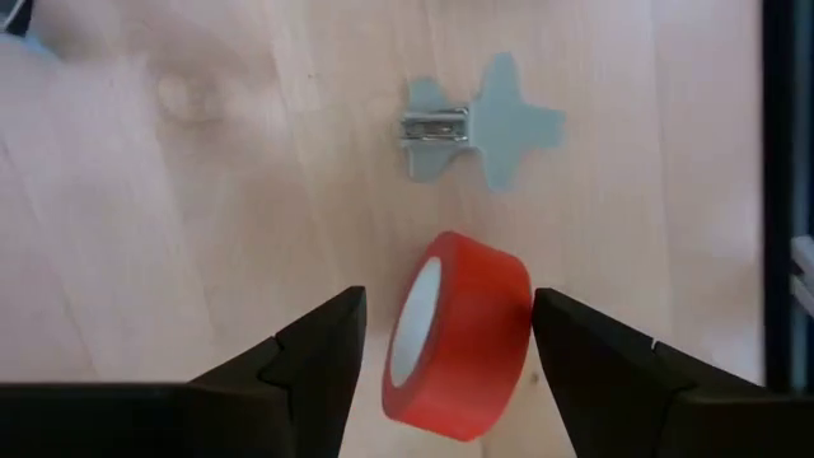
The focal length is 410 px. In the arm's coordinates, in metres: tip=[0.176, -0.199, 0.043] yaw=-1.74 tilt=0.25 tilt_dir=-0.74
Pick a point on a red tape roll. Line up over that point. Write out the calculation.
Red tape roll: at (459, 339)
Going straight down, the gripper lands at: (448, 304)
Offset right in the image: about 0.001 m
Offset up in the image: about -0.007 m
Image right, in the arm's axes = (cos(yaw), sin(yaw)) = (cos(-1.74), sin(-1.74)) = (-0.168, -0.986)
Image up, in the arm's axes = (-sin(yaw), cos(yaw)) = (0.986, -0.168)
Move = offset right * image right + offset up * image up = 0.001 * (-0.168, -0.986) + (-0.007) * (0.986, -0.168) = (-0.007, 0.000) m
Goal = tip + move = (0.176, -0.199) + (-0.007, 0.000) = (0.169, -0.199) m
Distance to move = sqrt((-0.007)^2 + 0.000^2) = 0.007 m
Lined up before the move (within 0.02 m)? 0.007 < 0.02, so yes
